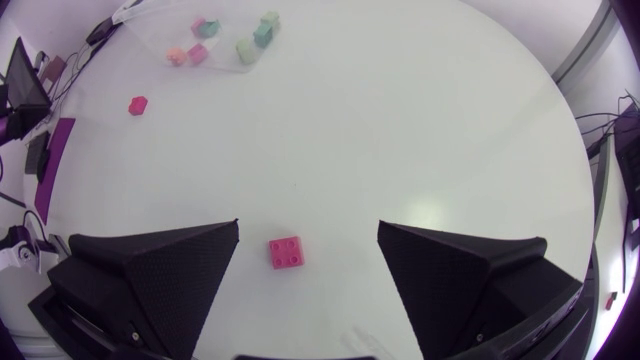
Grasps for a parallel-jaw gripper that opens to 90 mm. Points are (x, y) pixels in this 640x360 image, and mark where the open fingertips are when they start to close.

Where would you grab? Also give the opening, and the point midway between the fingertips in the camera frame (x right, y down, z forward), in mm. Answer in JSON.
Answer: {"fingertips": [[128, 117], [150, 94]], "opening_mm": 66, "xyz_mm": [-340, -123, 343]}

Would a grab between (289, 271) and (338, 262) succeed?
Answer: No

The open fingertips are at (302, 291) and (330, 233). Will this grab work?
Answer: No

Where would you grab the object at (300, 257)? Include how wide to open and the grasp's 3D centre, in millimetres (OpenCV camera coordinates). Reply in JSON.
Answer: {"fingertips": [[265, 256], [313, 248]], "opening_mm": 54, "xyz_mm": [-24, 92, 236]}

